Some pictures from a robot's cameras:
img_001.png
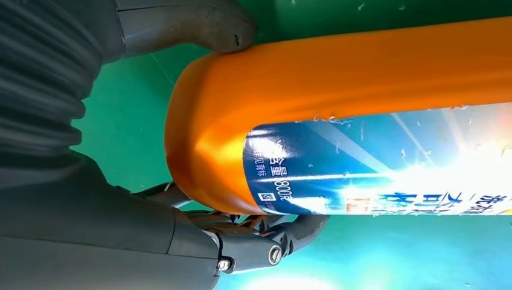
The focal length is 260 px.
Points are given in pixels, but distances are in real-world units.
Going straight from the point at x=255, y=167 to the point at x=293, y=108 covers 3 cm.
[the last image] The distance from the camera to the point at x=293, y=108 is 10 cm.
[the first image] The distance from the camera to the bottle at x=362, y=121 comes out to 9 cm.
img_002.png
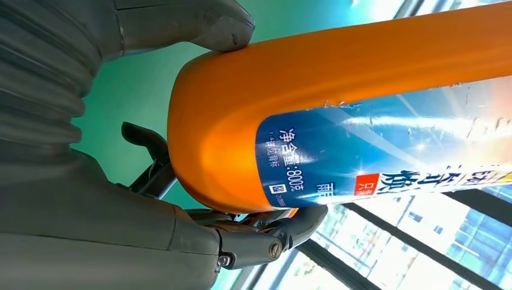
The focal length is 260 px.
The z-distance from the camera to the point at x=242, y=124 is 10 cm.
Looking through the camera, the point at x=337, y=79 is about 9 cm away.
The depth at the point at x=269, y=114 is 10 cm.
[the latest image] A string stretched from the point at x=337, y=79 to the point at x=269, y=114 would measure 3 cm.
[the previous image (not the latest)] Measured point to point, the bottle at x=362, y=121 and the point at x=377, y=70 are 2 cm apart.
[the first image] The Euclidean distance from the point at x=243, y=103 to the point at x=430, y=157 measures 7 cm.
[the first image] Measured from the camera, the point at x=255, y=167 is 11 cm away.
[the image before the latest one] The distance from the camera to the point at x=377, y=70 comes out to 9 cm.
